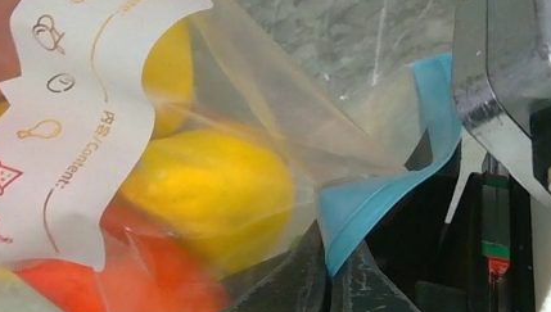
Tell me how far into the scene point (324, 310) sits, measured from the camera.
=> ~8.9 centimeters
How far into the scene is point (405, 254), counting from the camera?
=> ~16.7 centimeters
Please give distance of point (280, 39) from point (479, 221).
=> ~21.6 centimeters
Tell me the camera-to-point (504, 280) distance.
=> ~12.9 centimeters
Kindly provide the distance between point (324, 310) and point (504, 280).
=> ~6.3 centimeters
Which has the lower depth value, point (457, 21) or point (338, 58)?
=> Point (457, 21)
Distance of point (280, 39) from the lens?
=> ~33.0 centimeters
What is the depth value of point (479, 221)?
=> ~13.7 centimeters
